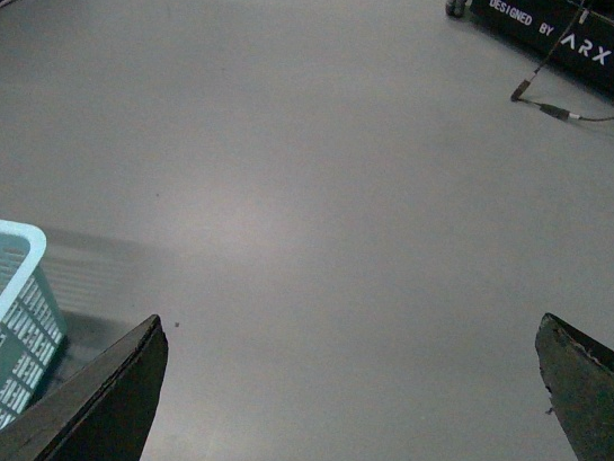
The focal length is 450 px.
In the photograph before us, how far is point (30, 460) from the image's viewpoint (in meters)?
0.061

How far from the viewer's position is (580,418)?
8.6 cm

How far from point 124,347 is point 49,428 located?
2.1cm

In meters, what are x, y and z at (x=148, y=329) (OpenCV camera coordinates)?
(-0.033, 0.020, 0.092)

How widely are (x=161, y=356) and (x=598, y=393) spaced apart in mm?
86

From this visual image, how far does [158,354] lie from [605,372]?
0.086 m

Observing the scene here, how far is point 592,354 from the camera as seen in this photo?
83 mm

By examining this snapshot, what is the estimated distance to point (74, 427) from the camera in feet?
0.224

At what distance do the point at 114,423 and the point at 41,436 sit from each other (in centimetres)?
1.5

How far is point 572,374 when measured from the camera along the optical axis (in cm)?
8.7

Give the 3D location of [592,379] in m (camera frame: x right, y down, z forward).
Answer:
(0.052, 0.027, 0.082)

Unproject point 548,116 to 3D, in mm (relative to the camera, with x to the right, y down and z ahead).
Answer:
(577, -273, 1066)

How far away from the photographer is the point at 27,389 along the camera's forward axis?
0.609 m

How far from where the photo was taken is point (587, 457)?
8.5cm

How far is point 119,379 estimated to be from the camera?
0.080 m

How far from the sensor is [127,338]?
89mm
